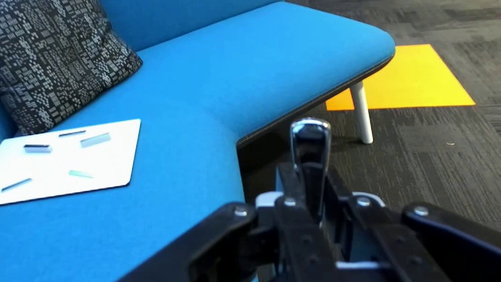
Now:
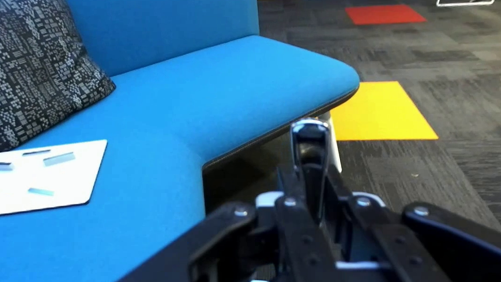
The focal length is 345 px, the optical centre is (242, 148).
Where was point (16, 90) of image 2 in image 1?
[47, 71]
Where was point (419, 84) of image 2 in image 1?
[454, 46]
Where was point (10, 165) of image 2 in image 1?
[48, 147]
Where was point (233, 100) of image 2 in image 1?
[263, 72]
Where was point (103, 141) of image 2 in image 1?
[137, 121]
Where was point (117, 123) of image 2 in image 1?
[148, 101]
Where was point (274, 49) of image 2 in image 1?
[302, 16]
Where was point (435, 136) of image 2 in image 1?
[472, 102]
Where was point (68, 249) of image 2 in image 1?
[114, 231]
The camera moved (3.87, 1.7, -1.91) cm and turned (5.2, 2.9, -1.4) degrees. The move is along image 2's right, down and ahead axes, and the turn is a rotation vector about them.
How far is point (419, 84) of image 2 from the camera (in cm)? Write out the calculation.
Match in image 1: (454, 46)
Lens distortion: small
Without the rotation = (454, 46) rotated by (-5.2, -2.9, 1.4) degrees = (428, 86)
Parallax in x = 428 - 419 = 9 px, too small to triangulate
Depth ~ 202.8 cm
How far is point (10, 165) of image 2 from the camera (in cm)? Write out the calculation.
Match in image 1: (48, 147)
Lens distortion: small
Without the rotation = (48, 147) rotated by (-5.2, -2.9, 1.4) degrees = (23, 174)
Parallax in x = 23 - 10 = 13 px
Pixels from centre = 23 - 242 = -219 px
Depth = (focal length * move right - pixels from centre * move ahead) / parallax = (345 * 3.87 - (-219) * (-1.91)) / 13 = (1335.15 - 418.29) / 13 = 916.86 / 13 = 70.5 cm
